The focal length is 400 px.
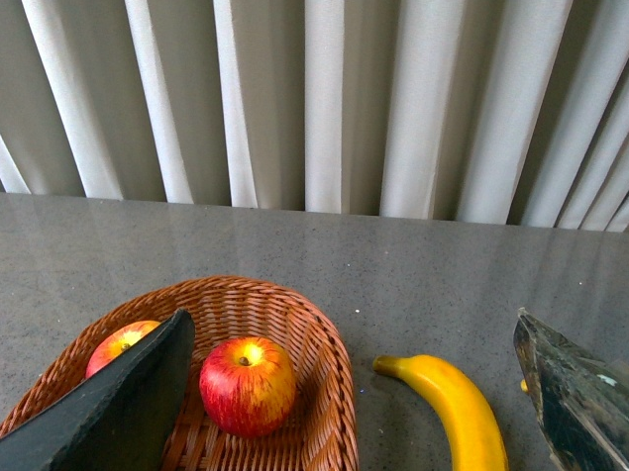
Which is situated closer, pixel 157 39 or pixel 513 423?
pixel 513 423

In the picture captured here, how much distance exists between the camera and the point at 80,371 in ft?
1.068

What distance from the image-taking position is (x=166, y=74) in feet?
1.884

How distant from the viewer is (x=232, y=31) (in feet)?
1.686

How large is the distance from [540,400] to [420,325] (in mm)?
381

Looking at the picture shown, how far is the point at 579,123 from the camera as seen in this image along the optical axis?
56.6 centimetres

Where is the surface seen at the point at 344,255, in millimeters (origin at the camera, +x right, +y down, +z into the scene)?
(43, 30, 579)

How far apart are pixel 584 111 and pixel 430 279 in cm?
32.8

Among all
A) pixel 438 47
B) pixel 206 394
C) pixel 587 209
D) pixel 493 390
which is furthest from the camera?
pixel 587 209

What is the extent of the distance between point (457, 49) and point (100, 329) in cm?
54.4

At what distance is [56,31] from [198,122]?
223 millimetres

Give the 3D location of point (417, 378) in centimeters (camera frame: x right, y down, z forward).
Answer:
(9.4, 13.1, 35.9)

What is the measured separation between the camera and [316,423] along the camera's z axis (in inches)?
11.96

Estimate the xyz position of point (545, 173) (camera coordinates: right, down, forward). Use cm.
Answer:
(37.1, -9.9, 63.1)

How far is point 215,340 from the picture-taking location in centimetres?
40.9

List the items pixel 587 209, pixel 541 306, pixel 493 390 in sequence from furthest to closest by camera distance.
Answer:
pixel 587 209 → pixel 541 306 → pixel 493 390

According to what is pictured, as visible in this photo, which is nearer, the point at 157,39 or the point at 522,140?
the point at 157,39

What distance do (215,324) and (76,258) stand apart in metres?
0.301

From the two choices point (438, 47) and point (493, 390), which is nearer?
point (493, 390)

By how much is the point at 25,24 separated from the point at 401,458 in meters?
0.769

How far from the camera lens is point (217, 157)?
69.3cm

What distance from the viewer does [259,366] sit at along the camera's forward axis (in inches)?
11.44

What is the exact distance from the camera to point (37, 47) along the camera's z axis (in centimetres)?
61.9
